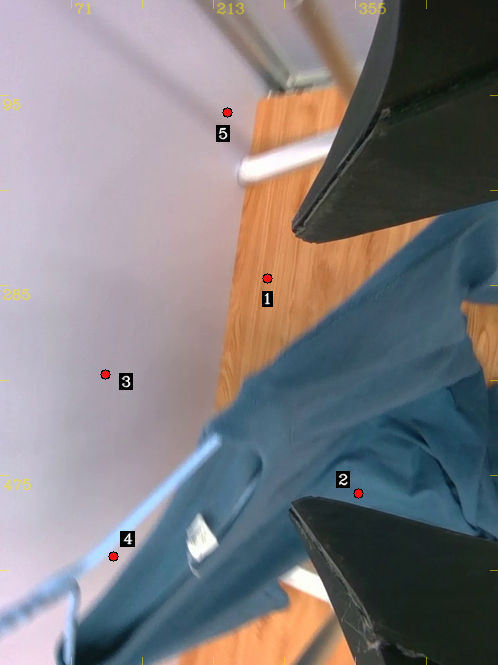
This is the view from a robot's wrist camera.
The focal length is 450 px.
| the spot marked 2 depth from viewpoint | 50 cm |
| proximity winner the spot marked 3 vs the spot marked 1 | the spot marked 3 |
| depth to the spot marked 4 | 52 cm |
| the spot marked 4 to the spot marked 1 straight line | 42 cm |
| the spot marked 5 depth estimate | 61 cm |
